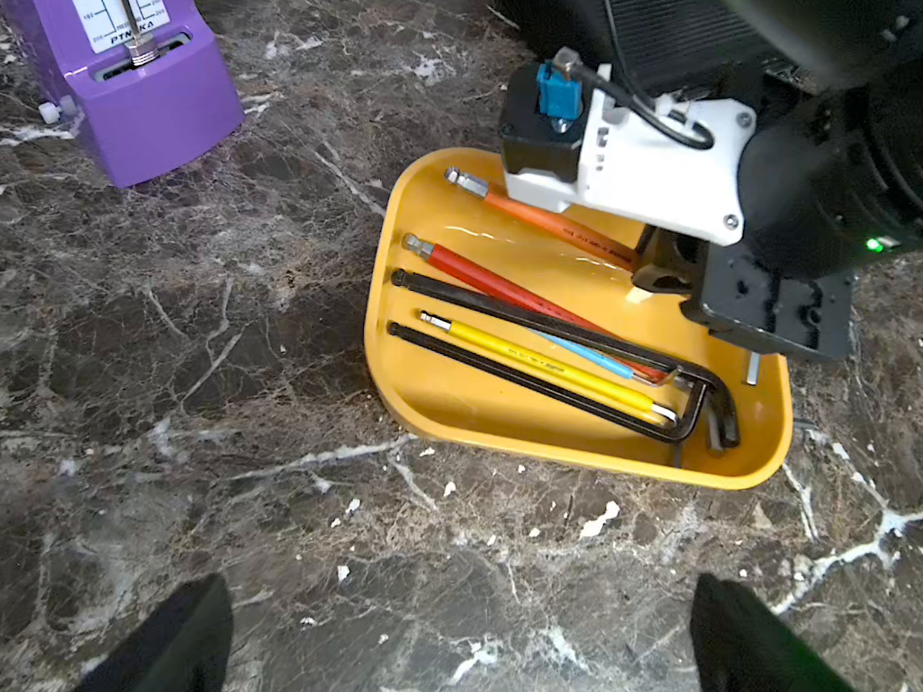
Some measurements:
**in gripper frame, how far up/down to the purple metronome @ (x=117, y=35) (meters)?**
0.074 m up

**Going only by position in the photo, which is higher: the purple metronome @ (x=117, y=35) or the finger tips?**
the purple metronome @ (x=117, y=35)

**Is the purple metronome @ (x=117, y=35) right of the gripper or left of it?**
left

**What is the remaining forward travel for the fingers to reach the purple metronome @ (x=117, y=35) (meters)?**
0.247 m

